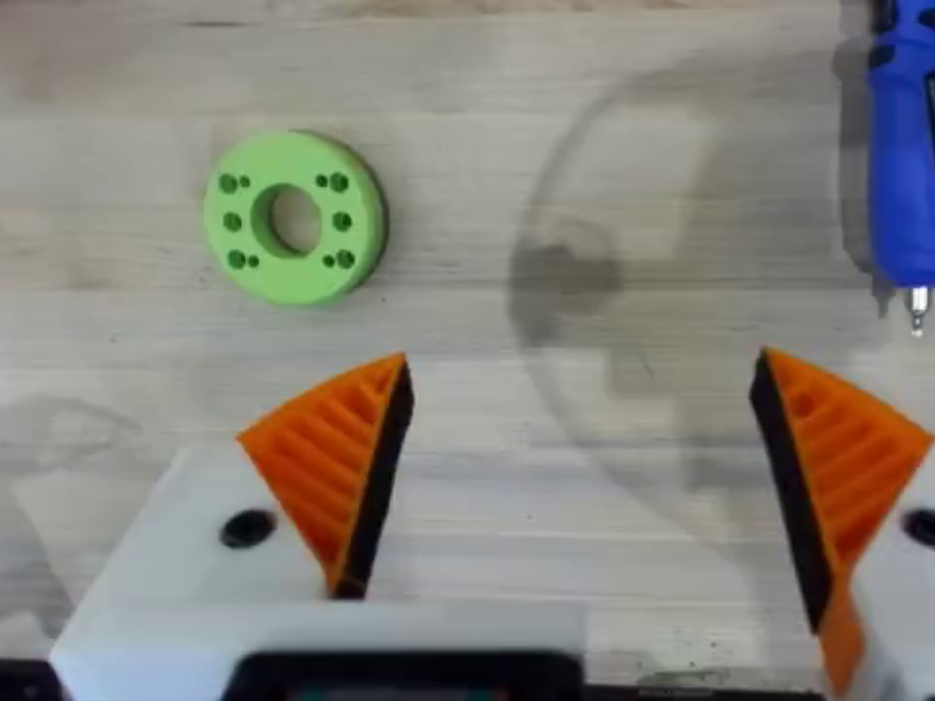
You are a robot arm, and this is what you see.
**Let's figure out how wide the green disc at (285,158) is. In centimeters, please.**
9.0 cm.

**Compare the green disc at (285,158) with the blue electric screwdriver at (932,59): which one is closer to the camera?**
The blue electric screwdriver.

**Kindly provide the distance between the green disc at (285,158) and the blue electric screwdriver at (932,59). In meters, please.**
0.301 m.

